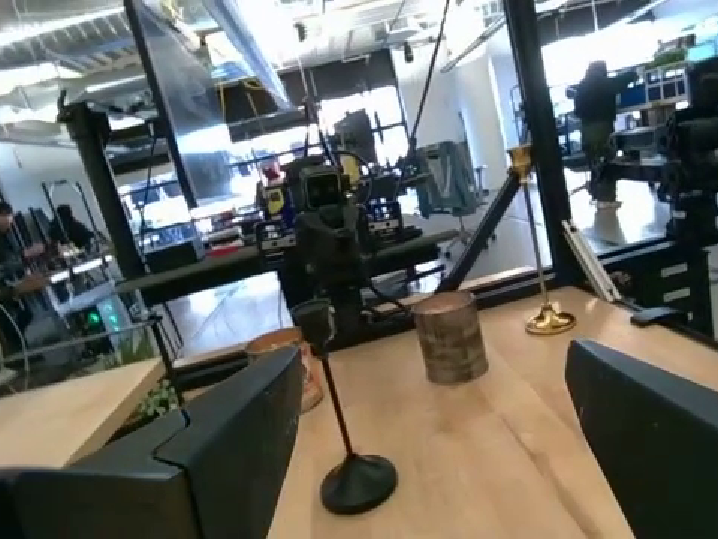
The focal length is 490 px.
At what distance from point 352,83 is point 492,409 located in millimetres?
4262

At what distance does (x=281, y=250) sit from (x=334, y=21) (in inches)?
165.16

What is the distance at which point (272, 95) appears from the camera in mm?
4182

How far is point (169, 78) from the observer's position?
1066mm

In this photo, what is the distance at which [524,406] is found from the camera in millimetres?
476

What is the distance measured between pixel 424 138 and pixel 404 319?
382.3cm

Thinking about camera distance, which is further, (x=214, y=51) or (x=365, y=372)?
(x=214, y=51)

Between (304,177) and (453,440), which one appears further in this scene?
(304,177)

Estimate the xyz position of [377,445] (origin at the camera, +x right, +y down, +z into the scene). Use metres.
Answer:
(0.019, 0.176, 0.481)

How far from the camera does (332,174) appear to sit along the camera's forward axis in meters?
0.616

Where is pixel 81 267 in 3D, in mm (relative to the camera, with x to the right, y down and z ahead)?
(-2124, -16, 3812)

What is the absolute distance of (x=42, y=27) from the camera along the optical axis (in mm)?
3645

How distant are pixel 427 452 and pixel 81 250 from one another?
4.096 meters

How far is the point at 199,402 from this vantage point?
7.7 cm

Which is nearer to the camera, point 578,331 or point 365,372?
point 578,331

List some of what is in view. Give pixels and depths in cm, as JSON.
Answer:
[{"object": "black holder", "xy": [337, 404], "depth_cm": 40.7}]

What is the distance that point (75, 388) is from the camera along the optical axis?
1.344 feet

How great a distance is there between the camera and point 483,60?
4051 mm
